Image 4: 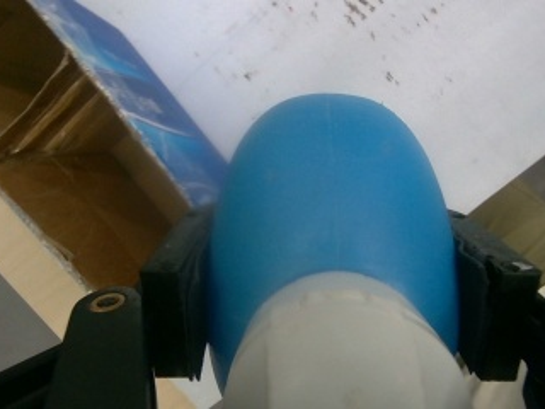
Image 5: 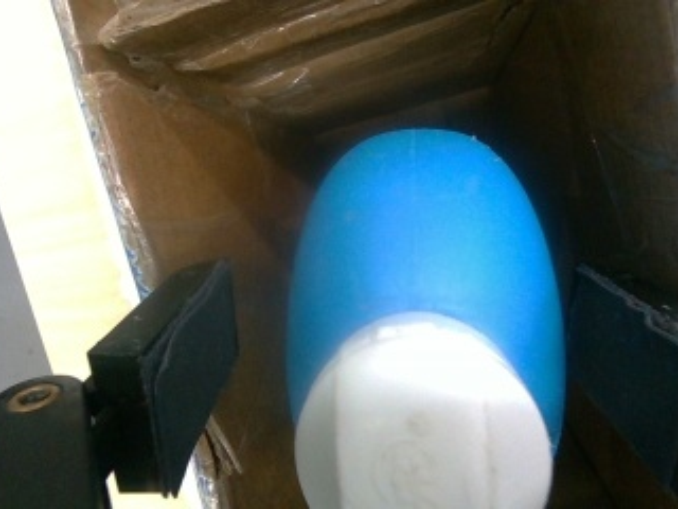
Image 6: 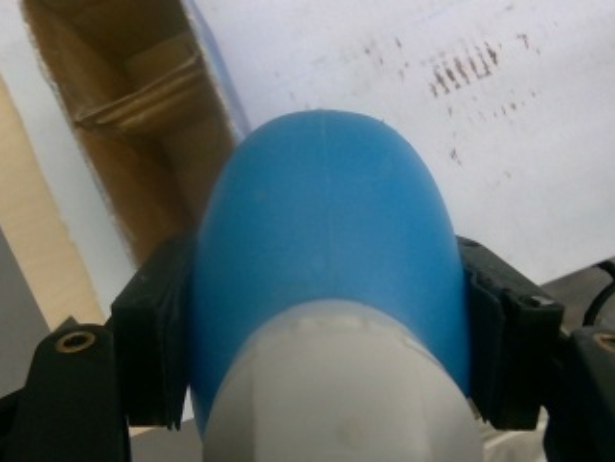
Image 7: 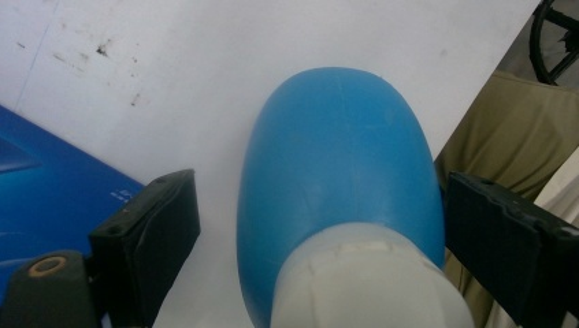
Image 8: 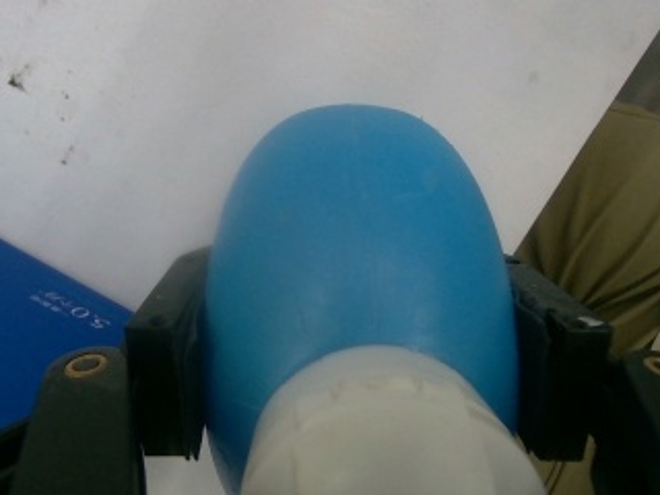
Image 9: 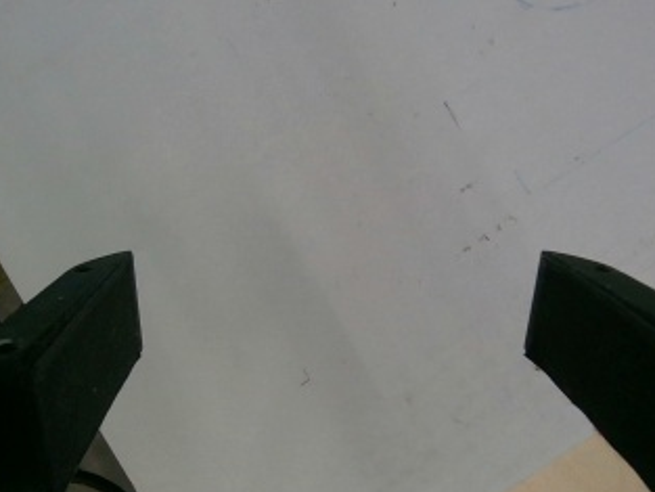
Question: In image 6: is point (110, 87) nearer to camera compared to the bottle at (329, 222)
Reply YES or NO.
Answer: NO

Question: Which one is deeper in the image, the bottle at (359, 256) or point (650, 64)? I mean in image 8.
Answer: point (650, 64)

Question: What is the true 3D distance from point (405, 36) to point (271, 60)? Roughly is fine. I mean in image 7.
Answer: 0.10 m

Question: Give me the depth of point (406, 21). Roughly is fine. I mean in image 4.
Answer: 0.36 m

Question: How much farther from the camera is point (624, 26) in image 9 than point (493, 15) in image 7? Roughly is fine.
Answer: 0.04 m

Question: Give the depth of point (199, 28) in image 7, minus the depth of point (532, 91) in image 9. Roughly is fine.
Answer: -0.04 m

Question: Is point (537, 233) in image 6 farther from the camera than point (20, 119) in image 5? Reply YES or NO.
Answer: YES

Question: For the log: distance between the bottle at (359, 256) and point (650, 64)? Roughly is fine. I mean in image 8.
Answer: 1.07 m

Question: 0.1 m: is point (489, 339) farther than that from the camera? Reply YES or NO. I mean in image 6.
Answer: NO

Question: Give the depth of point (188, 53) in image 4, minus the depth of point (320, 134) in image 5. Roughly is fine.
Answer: 0.16 m

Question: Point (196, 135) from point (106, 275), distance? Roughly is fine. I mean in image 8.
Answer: 0.09 m

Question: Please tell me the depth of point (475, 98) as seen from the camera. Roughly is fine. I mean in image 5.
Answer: 0.22 m

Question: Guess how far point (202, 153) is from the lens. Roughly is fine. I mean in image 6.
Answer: 0.44 m

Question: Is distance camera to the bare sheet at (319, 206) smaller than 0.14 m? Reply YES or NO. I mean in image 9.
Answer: NO

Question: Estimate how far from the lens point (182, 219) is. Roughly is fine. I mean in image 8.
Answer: 0.22 m

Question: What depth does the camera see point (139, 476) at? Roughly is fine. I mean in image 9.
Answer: 0.22 m

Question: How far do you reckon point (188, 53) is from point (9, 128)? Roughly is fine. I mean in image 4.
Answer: 0.20 m

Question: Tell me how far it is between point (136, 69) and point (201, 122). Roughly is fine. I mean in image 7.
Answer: 0.06 m

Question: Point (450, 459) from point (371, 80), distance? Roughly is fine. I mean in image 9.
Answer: 0.20 m

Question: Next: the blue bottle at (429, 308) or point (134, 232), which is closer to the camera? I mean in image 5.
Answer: the blue bottle at (429, 308)

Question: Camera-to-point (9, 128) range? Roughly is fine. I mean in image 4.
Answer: 0.25 m

